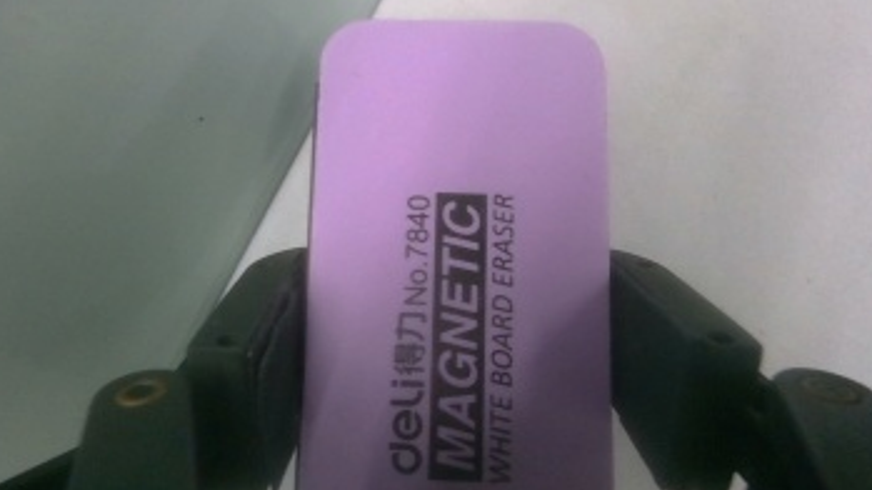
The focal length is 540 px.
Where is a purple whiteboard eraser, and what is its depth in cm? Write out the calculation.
Location: (453, 458)
Endpoints: (308, 288), (605, 288)
Size in the image = 605 - 308 = 297 px
Real size ≈ 4.4 cm
Depth = focal length × real size / size in the image = 540 × 4.4 / 297 = 8.0 cm
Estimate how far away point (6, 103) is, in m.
0.070
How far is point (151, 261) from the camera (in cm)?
9.9
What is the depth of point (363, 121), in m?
0.082
